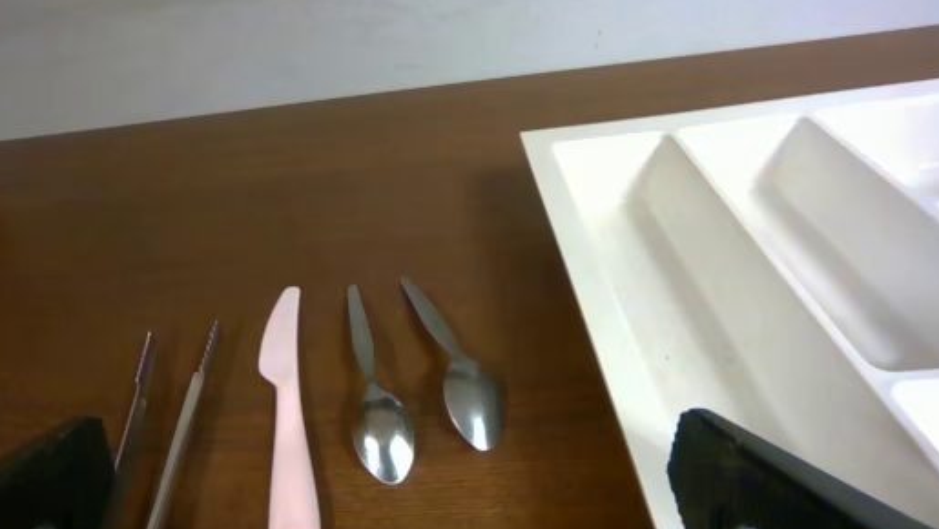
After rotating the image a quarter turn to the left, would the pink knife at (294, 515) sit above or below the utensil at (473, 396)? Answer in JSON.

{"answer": "below"}

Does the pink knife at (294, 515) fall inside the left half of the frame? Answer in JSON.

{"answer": "yes"}

